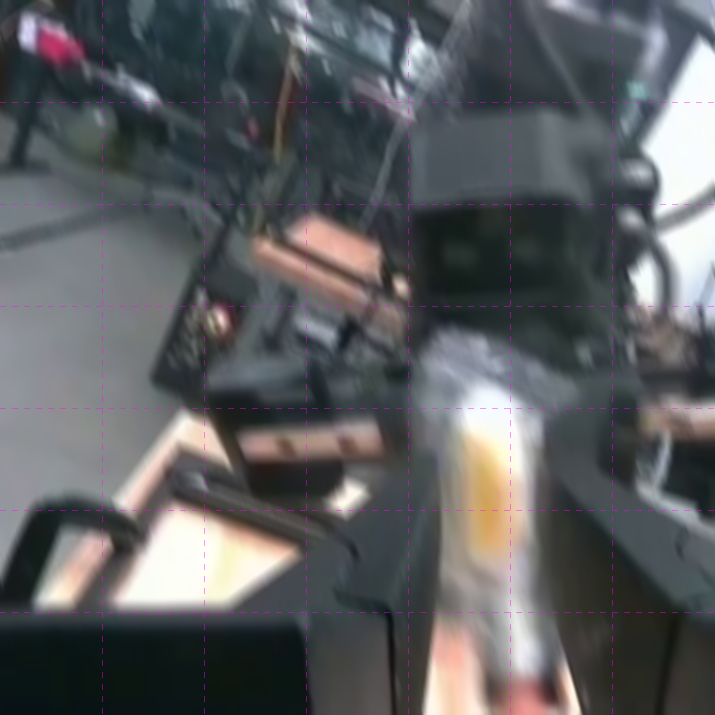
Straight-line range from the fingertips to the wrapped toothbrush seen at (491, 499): 0.2 inches.
